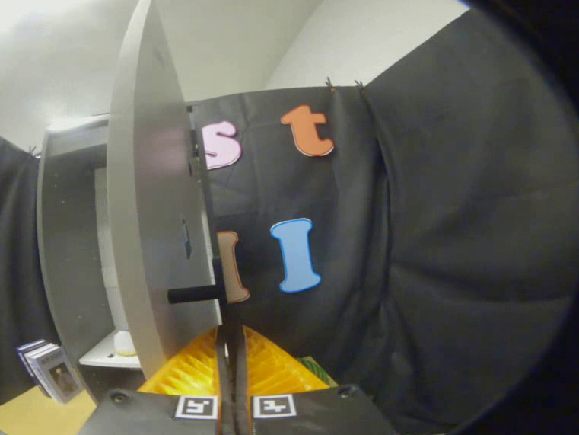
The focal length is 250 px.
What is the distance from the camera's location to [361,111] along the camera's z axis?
1.02m

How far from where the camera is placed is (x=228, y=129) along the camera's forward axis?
98.6 cm

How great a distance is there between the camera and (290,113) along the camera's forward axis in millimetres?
1014

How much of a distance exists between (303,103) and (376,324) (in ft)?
3.74

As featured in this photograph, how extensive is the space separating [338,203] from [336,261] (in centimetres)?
26.1

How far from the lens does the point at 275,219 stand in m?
0.96

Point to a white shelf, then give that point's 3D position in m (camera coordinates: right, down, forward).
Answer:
[109,359], at (-0.368, 0.358, 0.347)

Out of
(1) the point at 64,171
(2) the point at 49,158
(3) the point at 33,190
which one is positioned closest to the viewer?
(2) the point at 49,158

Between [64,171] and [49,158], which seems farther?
[64,171]

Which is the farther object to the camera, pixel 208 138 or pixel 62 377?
pixel 208 138

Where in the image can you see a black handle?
(192,294)

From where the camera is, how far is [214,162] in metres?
0.95

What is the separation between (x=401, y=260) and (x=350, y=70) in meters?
1.10

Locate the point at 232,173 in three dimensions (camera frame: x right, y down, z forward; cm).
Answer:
(-22.2, -20.4, 96.3)

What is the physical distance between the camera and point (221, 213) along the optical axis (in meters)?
0.94

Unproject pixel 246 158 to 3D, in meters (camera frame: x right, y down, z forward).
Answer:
(-0.164, -0.273, 0.975)

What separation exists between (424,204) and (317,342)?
73.6cm

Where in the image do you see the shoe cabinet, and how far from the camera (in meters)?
(66, 249), 0.394 meters

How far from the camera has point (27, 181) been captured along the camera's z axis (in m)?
0.62

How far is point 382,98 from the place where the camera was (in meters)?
0.90
